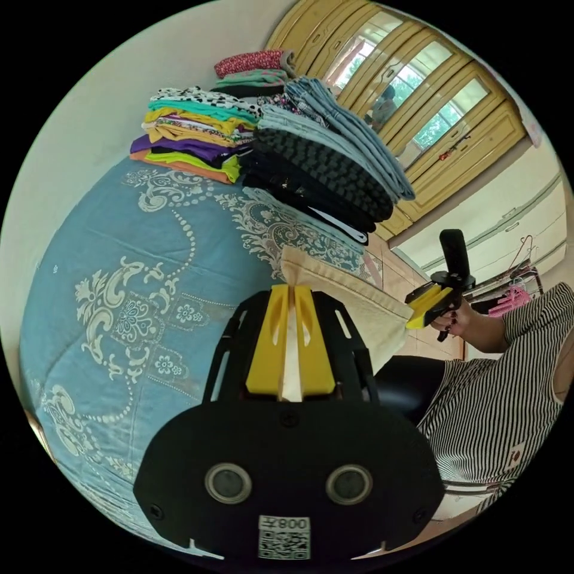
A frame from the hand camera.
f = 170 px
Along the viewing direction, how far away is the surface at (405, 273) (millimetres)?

Somewhere near 1970 mm.

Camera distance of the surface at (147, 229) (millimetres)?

Its depth is about 344 mm.

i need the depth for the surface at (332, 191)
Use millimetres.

Roughly 427 mm from the viewpoint.

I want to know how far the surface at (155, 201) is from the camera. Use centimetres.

The depth is 37.4 cm.

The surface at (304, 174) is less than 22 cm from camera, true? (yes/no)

No.

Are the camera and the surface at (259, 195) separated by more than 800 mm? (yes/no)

No.

